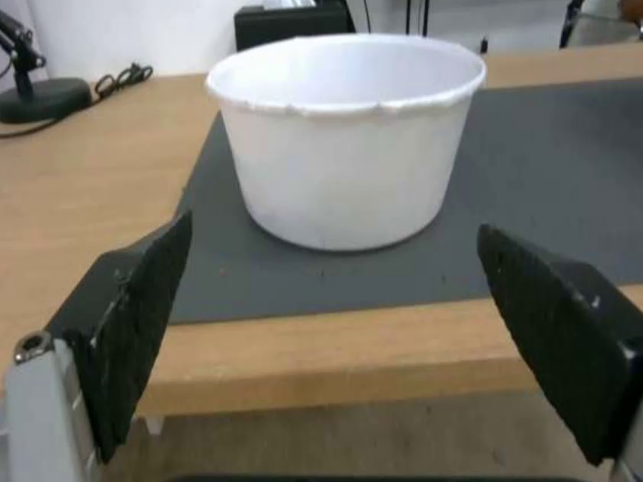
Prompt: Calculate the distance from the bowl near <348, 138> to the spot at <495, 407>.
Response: About 1107 mm, straight-line.

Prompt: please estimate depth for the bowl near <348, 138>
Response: Its depth is about 240 mm.

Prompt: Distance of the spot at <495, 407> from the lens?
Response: Looks like 1129 mm.

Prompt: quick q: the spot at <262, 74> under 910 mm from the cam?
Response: Yes.

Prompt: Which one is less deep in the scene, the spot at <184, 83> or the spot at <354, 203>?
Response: The spot at <354, 203>, I think.

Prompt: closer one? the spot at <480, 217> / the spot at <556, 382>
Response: The spot at <556, 382>, I think.

